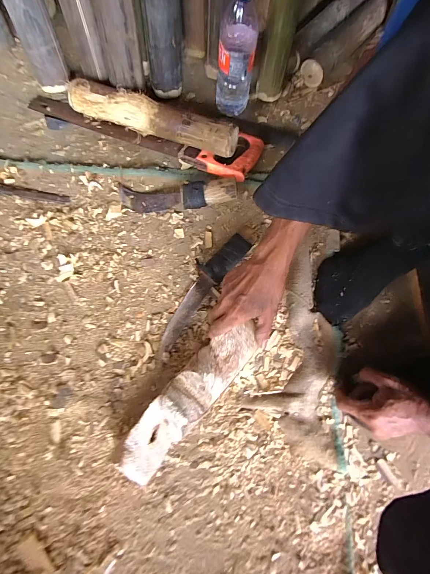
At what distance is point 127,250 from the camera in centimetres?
57.4

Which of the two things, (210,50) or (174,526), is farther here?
(210,50)

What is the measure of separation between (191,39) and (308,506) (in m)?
0.923

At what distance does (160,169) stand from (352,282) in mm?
439

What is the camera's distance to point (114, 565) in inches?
17.30

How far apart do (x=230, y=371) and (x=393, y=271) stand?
0.326m

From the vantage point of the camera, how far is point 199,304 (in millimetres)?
546

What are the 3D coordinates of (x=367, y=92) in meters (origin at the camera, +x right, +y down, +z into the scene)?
(0.095, -0.121, 0.183)

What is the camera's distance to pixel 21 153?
619 mm

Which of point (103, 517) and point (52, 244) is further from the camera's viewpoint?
point (52, 244)

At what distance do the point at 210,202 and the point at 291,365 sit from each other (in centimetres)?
34.2

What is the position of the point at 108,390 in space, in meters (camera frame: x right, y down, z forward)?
(-0.184, 0.178, 0.507)

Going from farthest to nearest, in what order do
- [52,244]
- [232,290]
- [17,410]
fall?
[52,244], [17,410], [232,290]

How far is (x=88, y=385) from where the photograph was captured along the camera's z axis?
50.7cm

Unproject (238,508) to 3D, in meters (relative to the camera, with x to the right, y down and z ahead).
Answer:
(0.037, 0.352, 0.465)

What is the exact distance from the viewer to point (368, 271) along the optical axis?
517mm

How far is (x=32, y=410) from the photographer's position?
1.625ft

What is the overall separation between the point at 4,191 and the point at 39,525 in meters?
0.593

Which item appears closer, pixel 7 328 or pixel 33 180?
pixel 7 328

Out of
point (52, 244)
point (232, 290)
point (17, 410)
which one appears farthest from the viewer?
point (52, 244)

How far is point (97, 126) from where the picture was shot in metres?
0.622

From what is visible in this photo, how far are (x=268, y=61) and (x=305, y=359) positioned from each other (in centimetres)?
58.6

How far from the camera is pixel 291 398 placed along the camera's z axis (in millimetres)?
500
